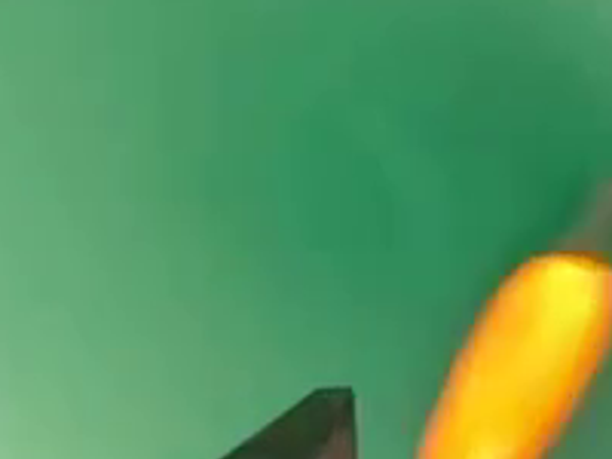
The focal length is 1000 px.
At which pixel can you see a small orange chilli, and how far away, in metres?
(512, 411), 0.132 metres

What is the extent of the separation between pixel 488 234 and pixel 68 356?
0.07 meters

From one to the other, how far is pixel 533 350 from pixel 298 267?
0.122 ft

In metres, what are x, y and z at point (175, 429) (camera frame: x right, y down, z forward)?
(-0.020, 0.032, 0.159)

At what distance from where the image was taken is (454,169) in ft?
0.45

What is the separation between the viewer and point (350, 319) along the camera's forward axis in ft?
0.48

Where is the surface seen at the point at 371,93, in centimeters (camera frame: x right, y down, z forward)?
(1.0, -1.9, 13.8)

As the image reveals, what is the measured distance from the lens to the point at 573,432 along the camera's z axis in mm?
142

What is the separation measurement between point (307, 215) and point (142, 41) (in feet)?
0.11

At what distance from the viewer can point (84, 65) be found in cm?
14.8

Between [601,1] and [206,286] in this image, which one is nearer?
[601,1]

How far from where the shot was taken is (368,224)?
0.14 metres

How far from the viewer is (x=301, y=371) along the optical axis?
5.95 inches

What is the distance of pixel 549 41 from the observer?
0.13m

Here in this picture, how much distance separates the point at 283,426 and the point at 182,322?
6.4 centimetres

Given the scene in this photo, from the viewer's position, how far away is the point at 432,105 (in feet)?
0.45
